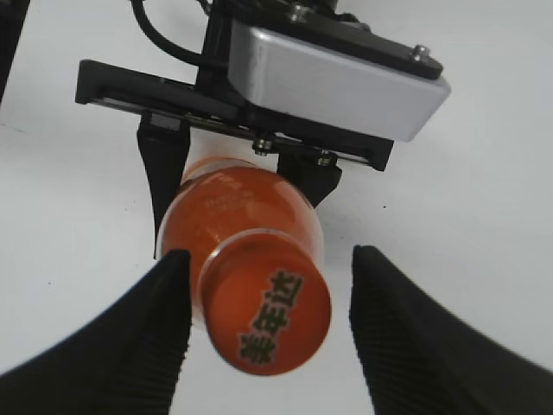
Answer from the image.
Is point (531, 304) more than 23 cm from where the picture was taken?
Yes

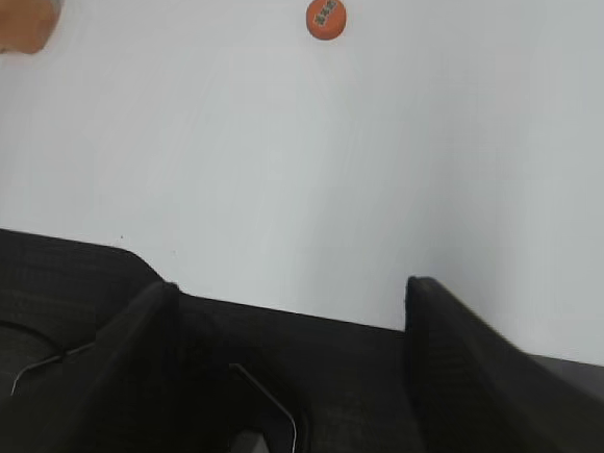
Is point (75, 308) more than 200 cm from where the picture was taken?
No

